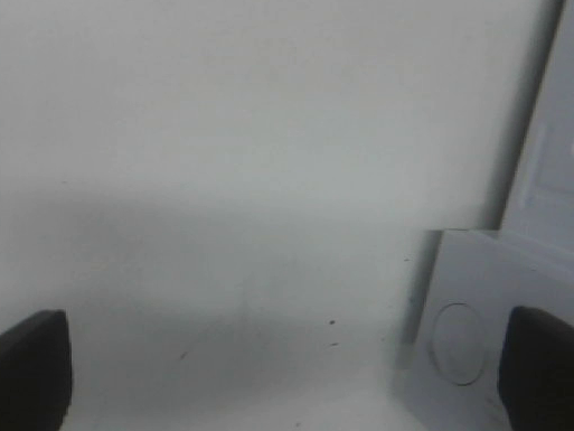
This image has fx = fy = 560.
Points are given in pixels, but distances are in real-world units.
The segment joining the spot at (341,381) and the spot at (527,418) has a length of 191 mm.
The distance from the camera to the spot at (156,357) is 254 mm.
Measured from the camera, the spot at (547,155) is 256 mm away.
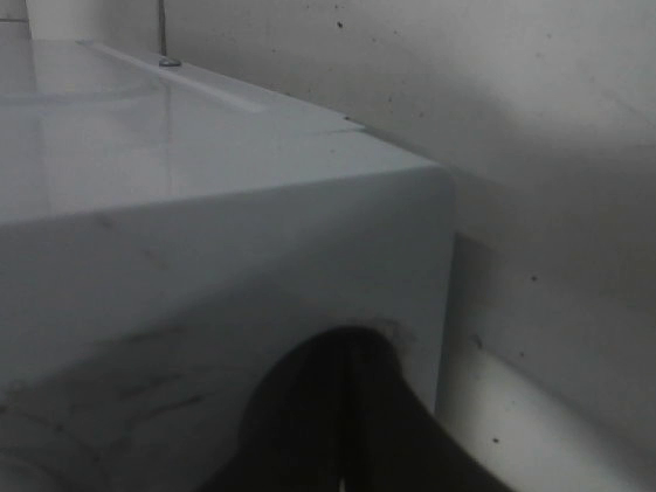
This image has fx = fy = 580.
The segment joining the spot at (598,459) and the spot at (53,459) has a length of 98 mm.
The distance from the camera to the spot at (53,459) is 83 mm.
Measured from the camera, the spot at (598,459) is 116 mm away.
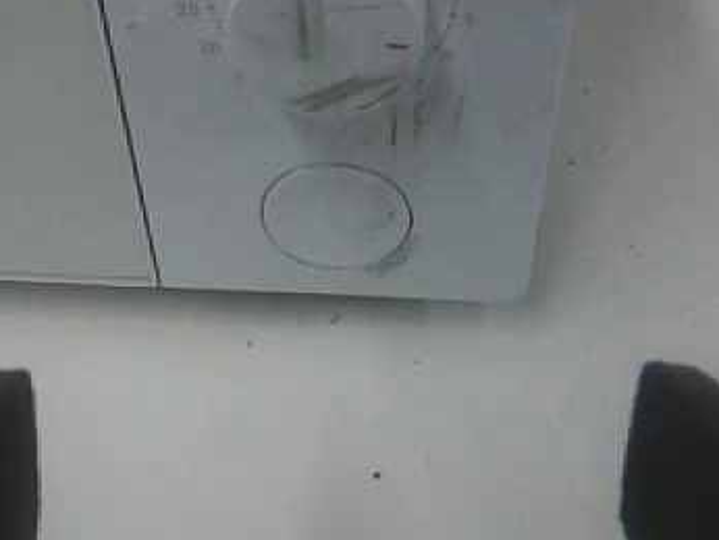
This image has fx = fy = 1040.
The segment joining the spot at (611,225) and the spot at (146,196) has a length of 141 mm.
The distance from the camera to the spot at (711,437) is 102 mm.
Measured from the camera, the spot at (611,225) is 308 mm away.
